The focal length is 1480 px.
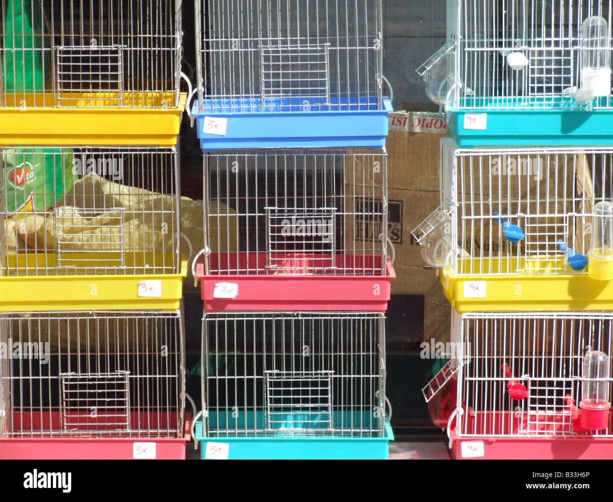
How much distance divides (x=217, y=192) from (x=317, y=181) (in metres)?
0.38

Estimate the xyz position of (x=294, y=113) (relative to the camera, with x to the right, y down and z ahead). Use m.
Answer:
(-0.04, -0.42, 4.59)

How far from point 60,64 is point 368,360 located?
1877 millimetres

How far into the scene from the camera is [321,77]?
5.12m

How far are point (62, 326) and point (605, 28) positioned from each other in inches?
89.4

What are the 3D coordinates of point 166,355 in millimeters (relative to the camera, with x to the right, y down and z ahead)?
(-482, 359, 5117)

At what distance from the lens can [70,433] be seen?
506 cm

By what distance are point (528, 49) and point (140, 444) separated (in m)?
1.79

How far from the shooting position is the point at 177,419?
5.28 metres

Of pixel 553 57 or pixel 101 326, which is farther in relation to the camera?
pixel 101 326

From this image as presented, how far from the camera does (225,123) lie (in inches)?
182

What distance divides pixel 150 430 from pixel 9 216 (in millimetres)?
888

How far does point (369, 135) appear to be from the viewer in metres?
4.62

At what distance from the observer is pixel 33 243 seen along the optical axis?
5168 mm

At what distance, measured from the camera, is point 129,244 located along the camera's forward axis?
512 cm

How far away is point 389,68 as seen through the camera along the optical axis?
5.46 metres

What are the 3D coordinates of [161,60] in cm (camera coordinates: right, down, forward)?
(-49, -64, 500)

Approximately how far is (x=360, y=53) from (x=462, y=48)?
406mm

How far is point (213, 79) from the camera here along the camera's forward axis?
5.04 metres

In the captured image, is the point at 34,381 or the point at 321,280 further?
the point at 34,381

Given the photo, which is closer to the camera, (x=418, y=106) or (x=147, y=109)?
(x=147, y=109)
